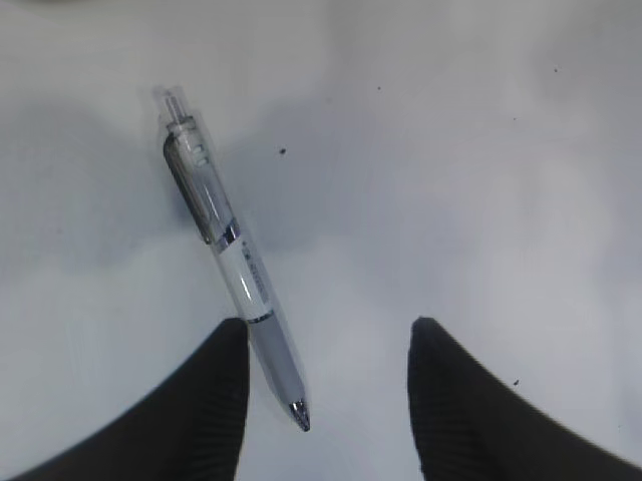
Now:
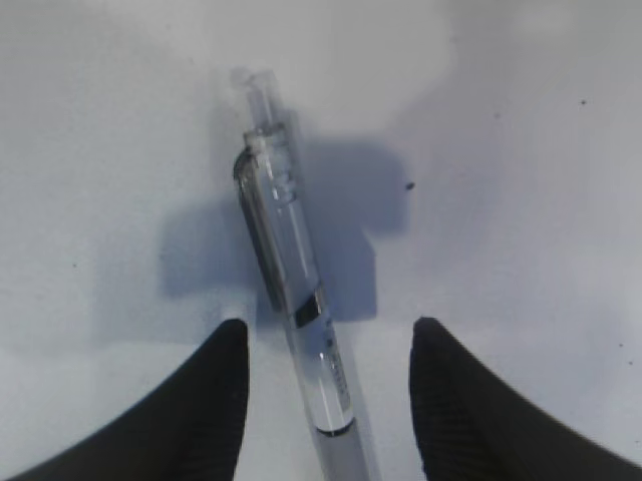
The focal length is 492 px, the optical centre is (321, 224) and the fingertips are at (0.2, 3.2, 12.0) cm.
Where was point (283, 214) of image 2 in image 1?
[201, 173]
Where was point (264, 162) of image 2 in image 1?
[183, 141]
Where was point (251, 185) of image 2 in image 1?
[177, 157]
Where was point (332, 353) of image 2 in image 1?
[250, 263]
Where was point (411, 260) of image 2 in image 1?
[290, 204]
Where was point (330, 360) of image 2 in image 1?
[249, 268]
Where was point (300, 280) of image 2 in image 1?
[219, 218]
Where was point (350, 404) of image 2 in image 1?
[268, 298]
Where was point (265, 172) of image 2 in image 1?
[185, 147]
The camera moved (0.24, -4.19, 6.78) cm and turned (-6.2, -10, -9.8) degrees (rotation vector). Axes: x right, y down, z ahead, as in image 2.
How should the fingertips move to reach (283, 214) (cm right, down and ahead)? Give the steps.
Match in image 1: (201, 173)
Lens distortion: small
With the camera's turn undone = (201, 173) rotated by (6.2, 10, 9.8) degrees = (302, 108)
Shift in y = 108 - 214 = -106 px
Pixels from centre = 108 - 224 = -116 px
Depth = (focal length × move down - pixels from centre × move ahead) / shift = (492 × (-4.19) - (-116) × 6.78) / (-106) = (-2061.48 - (-786.48)) / (-106) = -1275 / (-106) = 12.0 cm
Right of the camera = (x - centre x) × depth / focal length = (283 - 321) × 12.0 / 492 = -0.9 cm
Down from the camera = (y - centre y) × depth / focal length = (214 - 224) × 12.0 / 492 = -0.2 cm
From the fingertips = (right, down, depth) - fingertips = (-0.9, -0.2, 12.0) - (0.2, 3.2, 12.0) = (-1.1, -3.4, 0.0) cm
Between the fingers? no
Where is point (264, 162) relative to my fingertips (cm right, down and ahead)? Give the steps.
Match in image 1: (183, 141)
Lens distortion: small
With the camera's turn undone = (183, 141) rotated by (6.2, 10, 9.8) degrees = (290, 73)
Shift in y = 73 - 162 = -89 px
Pixels from centre = 73 - 224 = -151 px
Depth = (focal length × move down - pixels from centre × move ahead) / shift = (492 × (-4.19) - (-151) × 6.78) / (-89) = (-2061.48 - (-1023.78)) / (-89) = -1037.7 / (-89) = 11.7 cm
Right of the camera = (x - centre x) × depth / focal length = (264 - 321) × 11.7 / 492 = -1.4 cm
Down from the camera = (y - centre y) × depth / focal length = (162 - 224) × 11.7 / 492 = -1.5 cm
From the fingertips = (right, down, depth) - fingertips = (-1.4, -1.5, 11.7) - (0.2, 3.2, 12.0) = (-1.6, -4.7, -0.3) cm
Between the fingers? no
